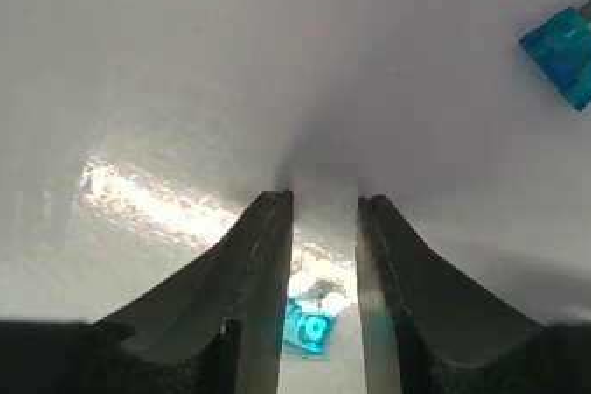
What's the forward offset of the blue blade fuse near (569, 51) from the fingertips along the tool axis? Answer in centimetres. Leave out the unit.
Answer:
1.6
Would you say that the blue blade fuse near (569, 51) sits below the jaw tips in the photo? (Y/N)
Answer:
N
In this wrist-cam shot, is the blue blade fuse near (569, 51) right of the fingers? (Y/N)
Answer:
Y
